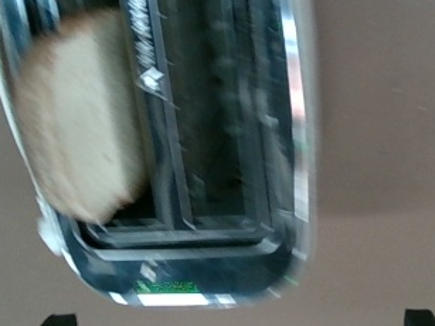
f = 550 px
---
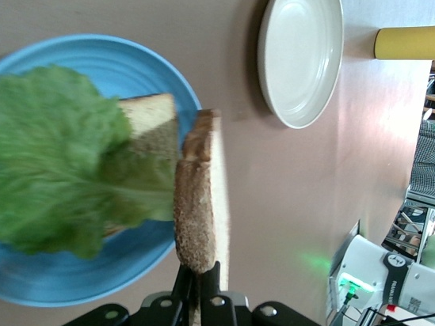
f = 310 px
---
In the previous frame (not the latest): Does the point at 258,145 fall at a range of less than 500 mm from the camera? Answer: yes
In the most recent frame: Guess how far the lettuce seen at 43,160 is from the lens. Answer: 192 mm
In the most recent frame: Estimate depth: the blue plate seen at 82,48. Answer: 209 mm
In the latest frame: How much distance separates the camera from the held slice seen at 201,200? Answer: 138 mm
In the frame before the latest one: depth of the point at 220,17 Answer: 275 mm
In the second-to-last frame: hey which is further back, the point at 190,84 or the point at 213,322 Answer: the point at 213,322
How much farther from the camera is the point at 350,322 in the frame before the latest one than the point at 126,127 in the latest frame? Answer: 325 mm
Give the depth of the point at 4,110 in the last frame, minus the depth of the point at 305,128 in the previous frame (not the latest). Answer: -116 mm
